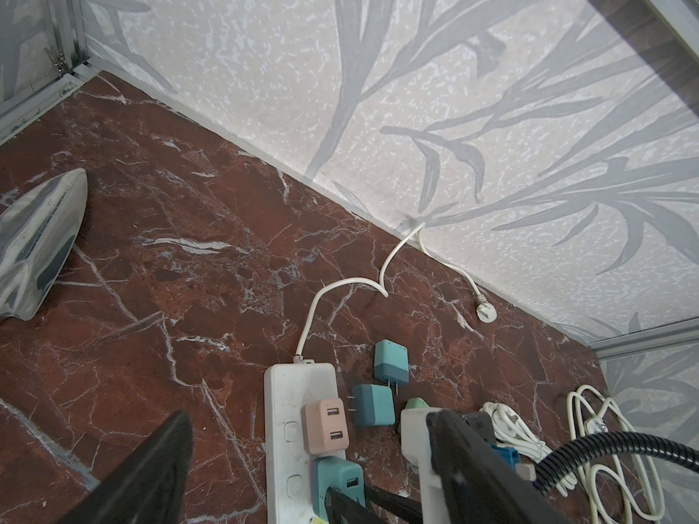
Compute the distance between the fingertips and the shiny metal trowel @ (18, 254). Give it in cm. A rough figure will do.
About 33 cm
